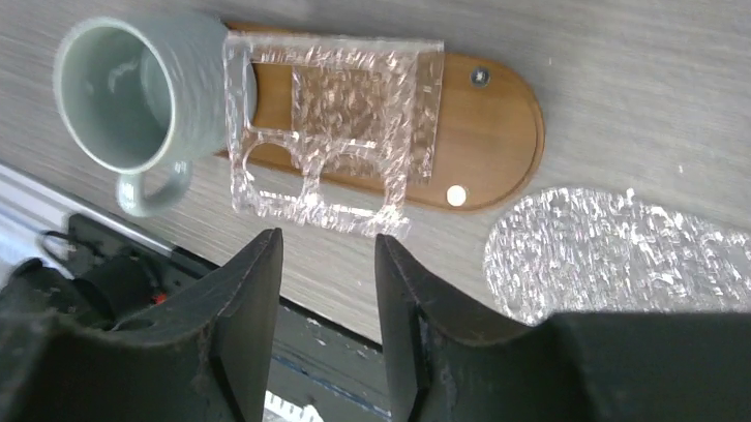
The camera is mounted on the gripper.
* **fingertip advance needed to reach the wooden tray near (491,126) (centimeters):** 12.0
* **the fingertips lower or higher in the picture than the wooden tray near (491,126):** lower
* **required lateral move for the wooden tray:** right
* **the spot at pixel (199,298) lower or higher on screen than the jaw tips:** lower
